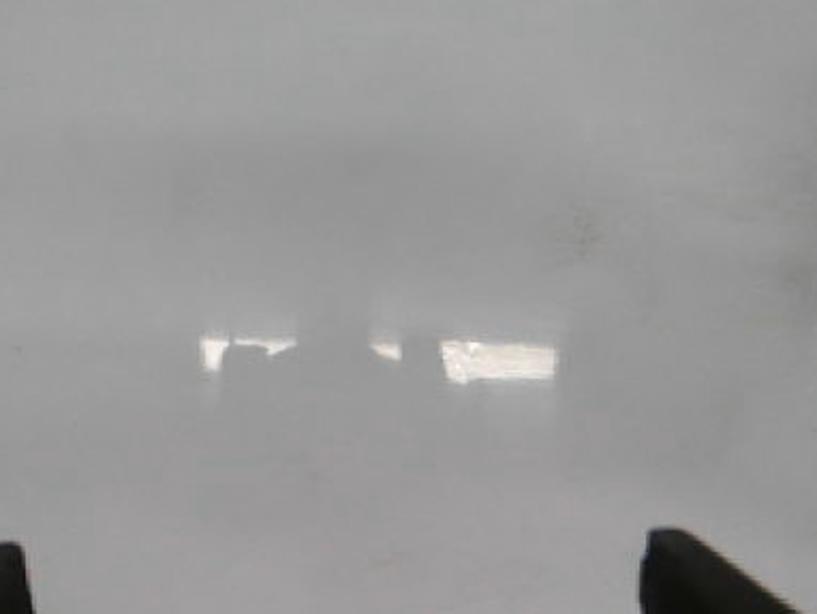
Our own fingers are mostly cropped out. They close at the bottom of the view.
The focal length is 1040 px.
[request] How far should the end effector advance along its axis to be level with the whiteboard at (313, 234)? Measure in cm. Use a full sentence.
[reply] The approach-axis offset between the TCP and the whiteboard at (313, 234) is 19.1 centimeters.
